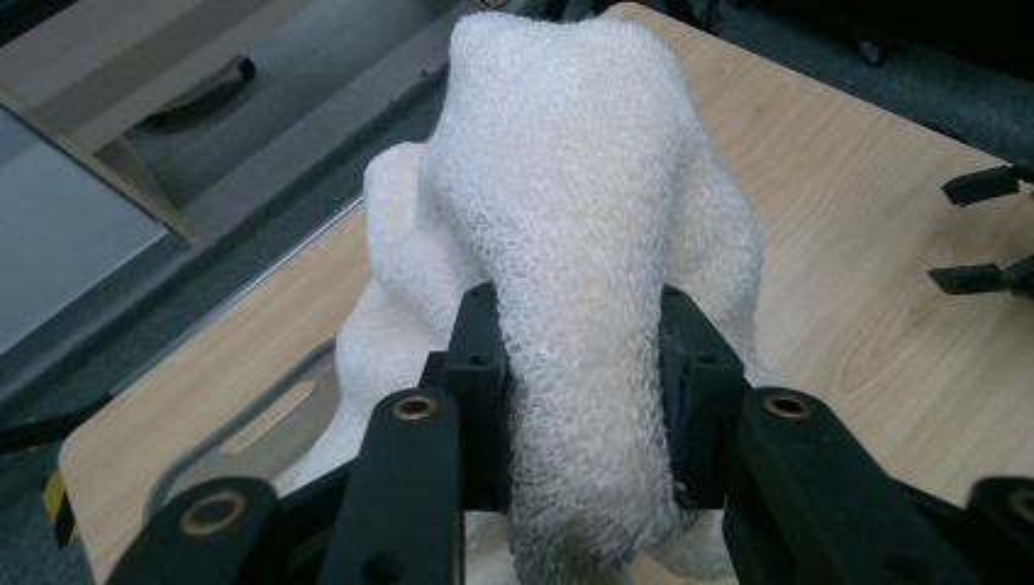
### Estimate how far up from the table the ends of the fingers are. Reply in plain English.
The tool tip's height over the table is 31.7 cm.

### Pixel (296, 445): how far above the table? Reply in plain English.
Pixel (296, 445) is 2.0 cm above the table.

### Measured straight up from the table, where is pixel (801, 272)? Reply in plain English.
Relative to the table, the height of pixel (801, 272) is 0.0 cm.

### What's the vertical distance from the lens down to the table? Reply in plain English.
The camera is 42.1 cm above the table.

